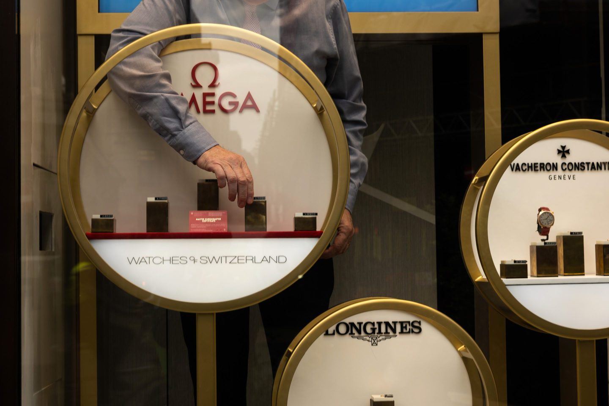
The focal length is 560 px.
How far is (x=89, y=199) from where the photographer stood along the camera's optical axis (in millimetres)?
1194

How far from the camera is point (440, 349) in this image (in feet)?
4.23

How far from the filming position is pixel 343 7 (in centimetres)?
146

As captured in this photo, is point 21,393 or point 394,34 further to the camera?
point 394,34

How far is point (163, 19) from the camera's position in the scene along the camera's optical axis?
1324 millimetres

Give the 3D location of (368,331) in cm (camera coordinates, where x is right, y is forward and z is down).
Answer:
(14, 128, 29)

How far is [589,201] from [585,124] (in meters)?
0.20

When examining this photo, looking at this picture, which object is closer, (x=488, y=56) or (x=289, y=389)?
(x=289, y=389)

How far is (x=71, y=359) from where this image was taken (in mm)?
1396

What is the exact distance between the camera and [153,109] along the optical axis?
1.21m

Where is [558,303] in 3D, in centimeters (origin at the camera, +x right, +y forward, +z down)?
(60, 134, 24)

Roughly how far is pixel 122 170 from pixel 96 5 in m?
0.49

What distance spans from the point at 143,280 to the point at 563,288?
966 mm

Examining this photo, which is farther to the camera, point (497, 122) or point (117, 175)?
point (497, 122)

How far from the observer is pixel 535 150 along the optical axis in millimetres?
1421

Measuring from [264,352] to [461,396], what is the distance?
1.60 feet

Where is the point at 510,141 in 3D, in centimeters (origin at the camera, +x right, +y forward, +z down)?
(54, 148, -16)

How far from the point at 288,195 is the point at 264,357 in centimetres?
46

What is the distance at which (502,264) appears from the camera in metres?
1.34

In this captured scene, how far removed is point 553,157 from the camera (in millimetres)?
1432

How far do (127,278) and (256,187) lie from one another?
33 centimetres
